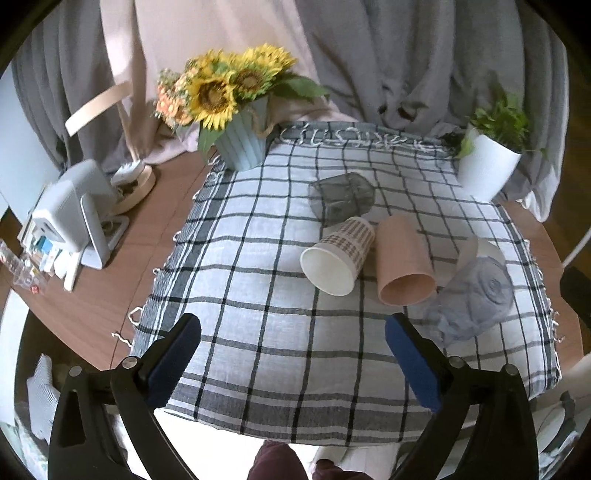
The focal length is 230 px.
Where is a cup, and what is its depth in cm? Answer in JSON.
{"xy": [331, 264], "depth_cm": 25.1}
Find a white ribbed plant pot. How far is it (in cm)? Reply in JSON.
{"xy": [239, 145], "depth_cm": 41.6}
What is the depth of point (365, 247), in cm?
27.1
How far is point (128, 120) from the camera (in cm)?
43.8
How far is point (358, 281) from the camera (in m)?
0.294
